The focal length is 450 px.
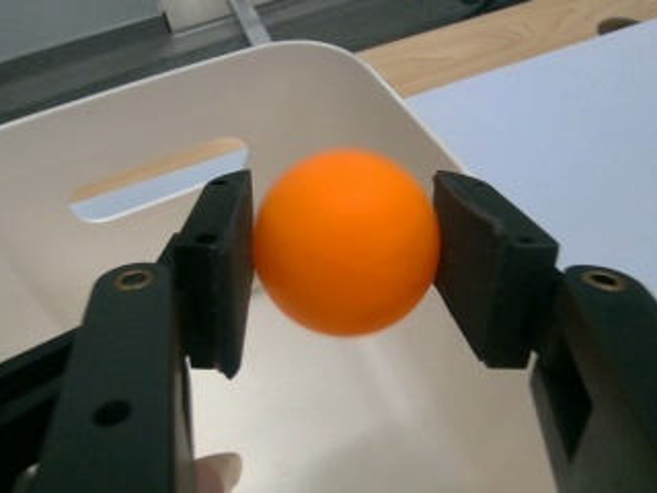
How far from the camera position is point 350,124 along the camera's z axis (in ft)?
0.603

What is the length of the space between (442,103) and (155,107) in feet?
0.858

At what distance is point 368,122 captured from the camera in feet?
0.568

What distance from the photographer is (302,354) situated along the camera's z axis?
258 millimetres

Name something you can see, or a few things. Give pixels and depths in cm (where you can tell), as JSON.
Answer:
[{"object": "orange ball", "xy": [348, 243]}, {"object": "open white bin", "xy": [1, 237], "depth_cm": 18.0}]

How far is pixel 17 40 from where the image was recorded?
1521mm

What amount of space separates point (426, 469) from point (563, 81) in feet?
1.084

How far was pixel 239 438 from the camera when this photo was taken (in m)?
0.234

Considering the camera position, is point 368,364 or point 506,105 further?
point 506,105

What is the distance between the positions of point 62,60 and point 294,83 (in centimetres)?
181.8

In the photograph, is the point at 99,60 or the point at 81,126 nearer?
the point at 81,126

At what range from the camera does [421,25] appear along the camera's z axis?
5.444ft

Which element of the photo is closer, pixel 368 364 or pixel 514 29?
pixel 368 364

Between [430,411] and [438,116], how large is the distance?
0.233 metres

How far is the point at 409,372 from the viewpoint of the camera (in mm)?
246

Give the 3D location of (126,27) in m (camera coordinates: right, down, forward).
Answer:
(-0.751, -0.811, 1.618)

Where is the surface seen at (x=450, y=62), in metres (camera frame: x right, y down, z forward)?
(0.119, -0.180, 0.439)

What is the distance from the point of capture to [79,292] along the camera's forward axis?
220mm
